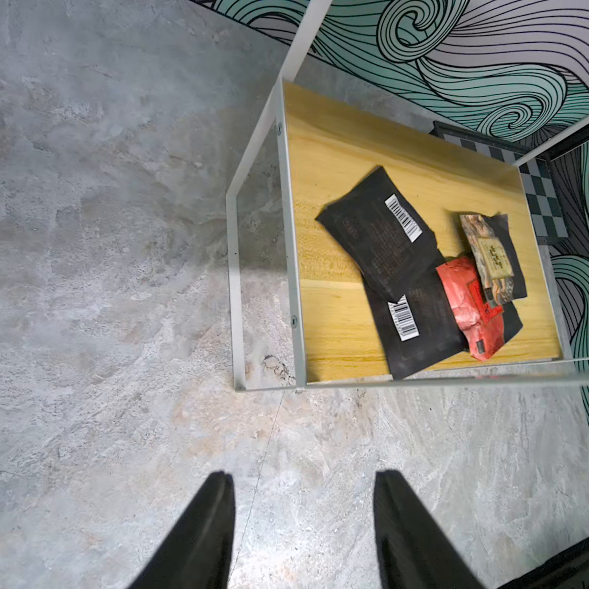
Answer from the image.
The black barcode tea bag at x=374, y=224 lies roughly 179 millimetres from the fingertips.
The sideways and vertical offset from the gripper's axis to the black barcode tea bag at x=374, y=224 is 50 millimetres right and 27 millimetres up.
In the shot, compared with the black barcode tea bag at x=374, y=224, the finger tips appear lower.
